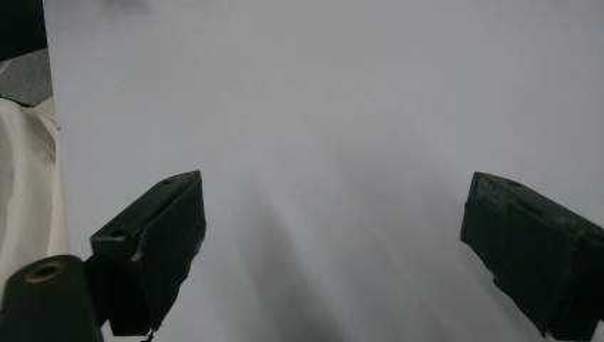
camera depth of the point at (x=274, y=54)	22 cm.
real distance the point at (x=274, y=54) to the point at (x=258, y=185)	11 cm.
greater camera distance (the point at (x=237, y=237), the point at (x=492, y=292))	The point at (x=237, y=237).
the point at (x=258, y=185) distance to camera	16 cm.
the point at (x=480, y=54) depth (from camera)	19 cm.
